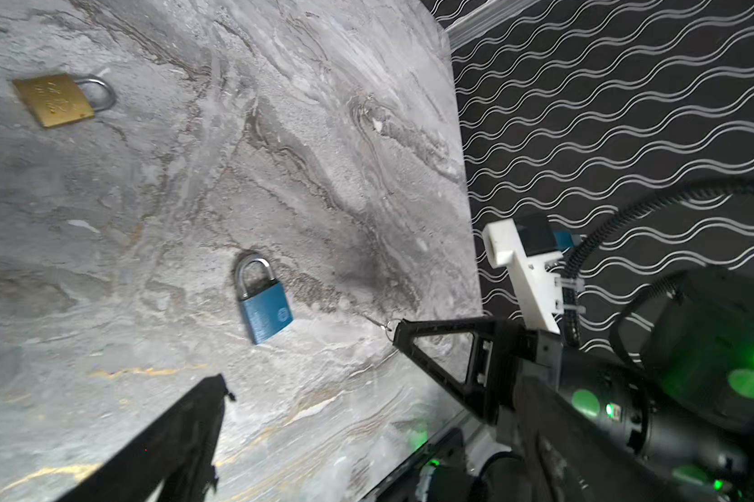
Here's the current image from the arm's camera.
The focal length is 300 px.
If one person said the blue padlock at column 266, row 309 is left of the brass padlock at column 54, row 97 and another said the brass padlock at column 54, row 97 is left of the blue padlock at column 266, row 309, which claim would be right, the first claim or the second claim?
the second claim
Taking image rows numbered from the top, is the row of the blue padlock at column 266, row 309 minus the row of the brass padlock at column 54, row 97 negative or positive?
positive
Wiping the photo from its left edge toward its right edge, which gets reached sooner, the blue padlock at column 266, row 309 or the brass padlock at column 54, row 97?
the brass padlock
